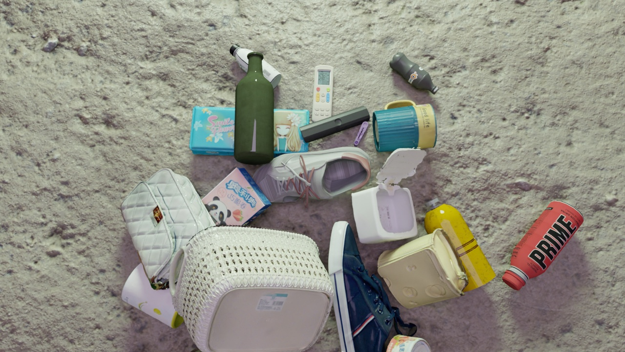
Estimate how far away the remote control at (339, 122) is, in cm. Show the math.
Opposite edges: (301, 135), (369, 112)
Real size across the view ≈ 13.7 cm
Size in the image = √((369 − 301)² + (135 − 112)²) = 72 px
Focal length ≈ 450 px
Depth = focal length × real size / size in the image = 450 × 13.7 / 72 = 85.6 cm
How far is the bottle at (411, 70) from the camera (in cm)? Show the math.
Opposite edges: (392, 57), (437, 91)
Real size across the view ≈ 11.1 cm
Size in the image = √((437 − 392)² + (91 − 57)²) = 56 px
Depth = focal length × real size / size in the image = 450 × 11.1 / 56 = 89.2 cm
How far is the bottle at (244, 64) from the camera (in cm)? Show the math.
Opposite edges: (230, 47), (278, 83)
Real size across the view ≈ 12.1 cm
Size in the image = √((278 − 230)² + (83 − 47)²) = 60 px
Depth = focal length × real size / size in the image = 450 × 12.1 / 60 = 90.8 cm
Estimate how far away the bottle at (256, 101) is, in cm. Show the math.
Opposite edges: (254, 51), (254, 164)
Real size across the view ≈ 20.7 cm
Size in the image = 164 − 51 = 113 px
Depth = focal length × real size / size in the image = 450 × 20.7 / 113 = 82.4 cm
